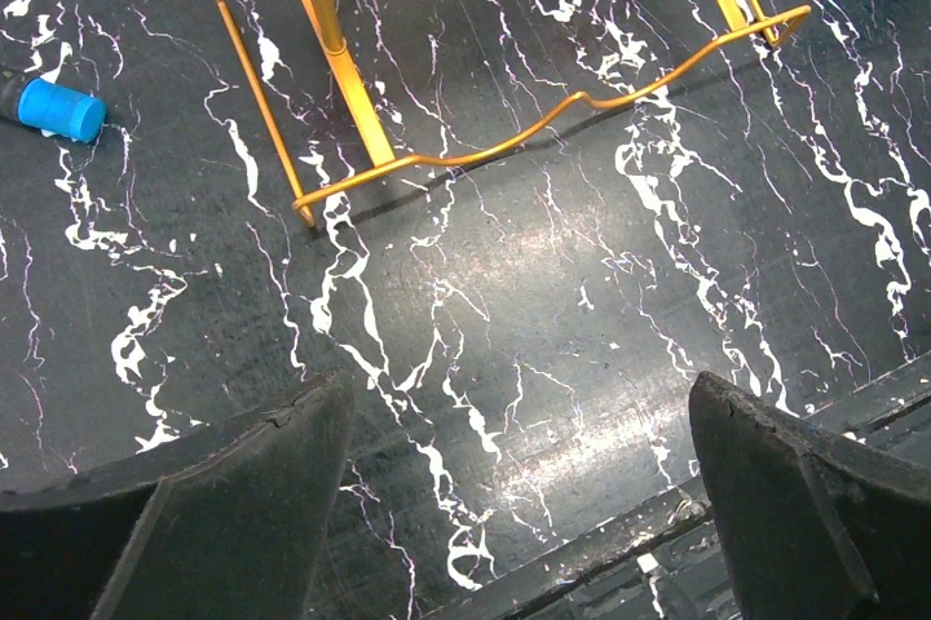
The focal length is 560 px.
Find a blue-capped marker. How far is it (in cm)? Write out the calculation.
Position in the image: (34, 102)
Edges: (36, 126), (50, 83)
Size in the image = √((50 - 36)² + (126 - 83)²) = 45 px
Real size ≈ 2.5 cm
Depth = focal length · real size / size in the image = 560 · 2.5 / 45 = 31.1 cm
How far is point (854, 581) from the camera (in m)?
0.074
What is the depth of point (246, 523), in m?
0.092
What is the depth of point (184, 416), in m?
0.311
